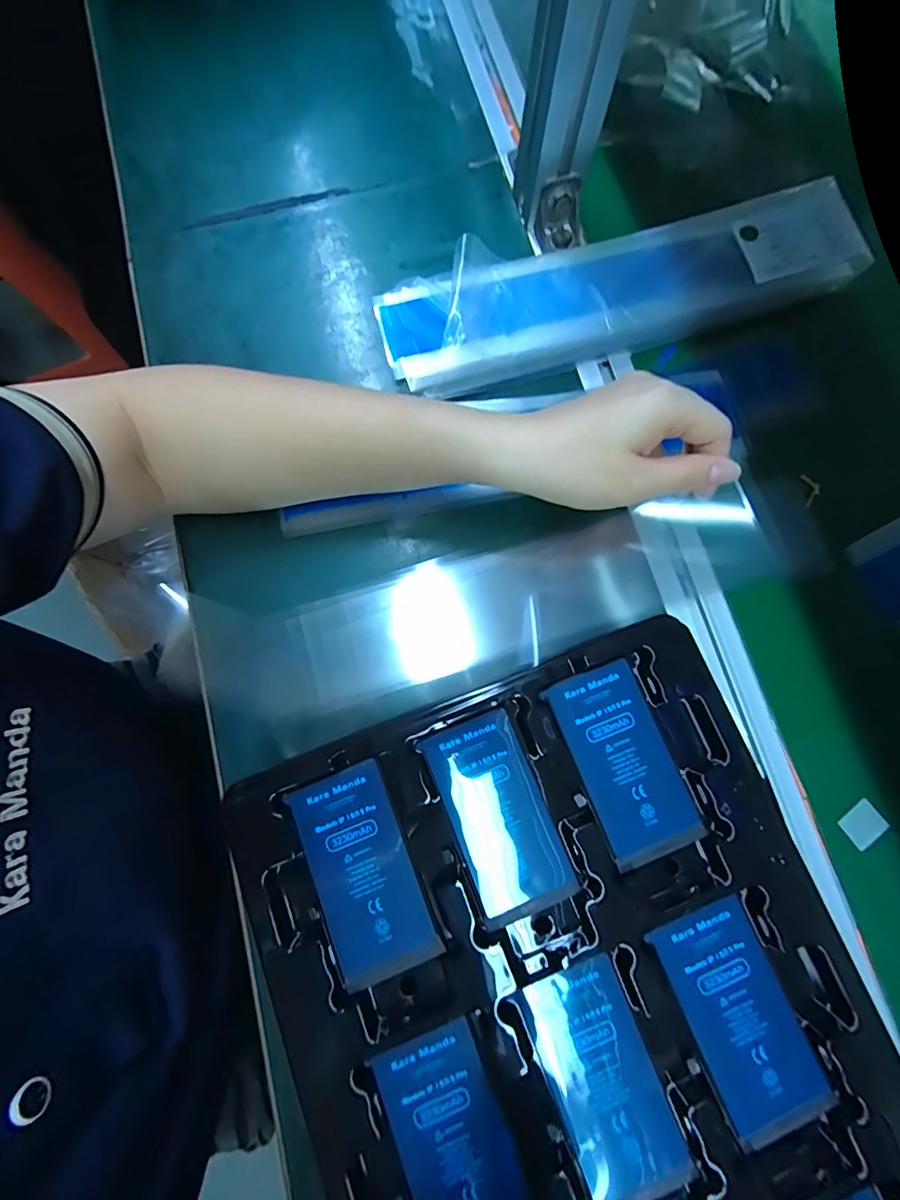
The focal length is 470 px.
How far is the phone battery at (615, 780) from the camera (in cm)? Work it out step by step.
Endpoints: (587, 671), (666, 855)
Actual size ≈ 9.1 cm
Size in the image = √((666 - 587)² + (855 - 671)²) = 200 px
Depth = focal length × actual size / size in the image = 470 × 9.1 / 200 = 21.4 cm
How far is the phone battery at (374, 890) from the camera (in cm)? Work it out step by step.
Endpoints: (325, 778), (397, 974)
Actual size ≈ 9.1 cm
Size in the image = √((397 - 325)² + (974 - 778)²) = 209 px
Depth = focal length × actual size / size in the image = 470 × 9.1 / 209 = 20.5 cm
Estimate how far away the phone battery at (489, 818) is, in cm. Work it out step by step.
Endpoints: (459, 724), (537, 913)
Actual size ≈ 9.0 cm
Size in the image = √((537 - 459)² + (913 - 724)²) = 204 px
Depth = focal length × actual size / size in the image = 470 × 9.0 / 204 = 20.7 cm
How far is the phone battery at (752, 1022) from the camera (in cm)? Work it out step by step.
Endpoints: (691, 914), (792, 1132)
Actual size ≈ 10.0 cm
Size in the image = √((792 - 691)² + (1132 - 914)²) = 240 px
Depth = focal length × actual size / size in the image = 470 × 10.0 / 240 = 19.6 cm
